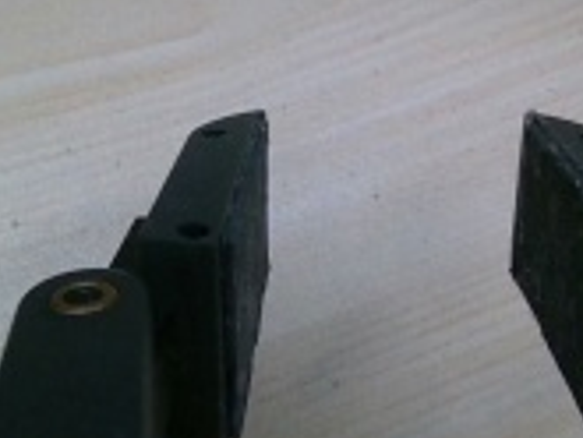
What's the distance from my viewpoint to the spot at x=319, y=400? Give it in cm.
Approximately 13 centimetres.
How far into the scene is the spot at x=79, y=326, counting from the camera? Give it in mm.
71 millimetres from the camera.
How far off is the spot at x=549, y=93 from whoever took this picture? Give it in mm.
It's 160 millimetres away.
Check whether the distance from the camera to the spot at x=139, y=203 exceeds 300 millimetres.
no
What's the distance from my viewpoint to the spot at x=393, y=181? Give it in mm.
147 millimetres, roughly.
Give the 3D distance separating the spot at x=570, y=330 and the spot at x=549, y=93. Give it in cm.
The distance is about 8 centimetres.
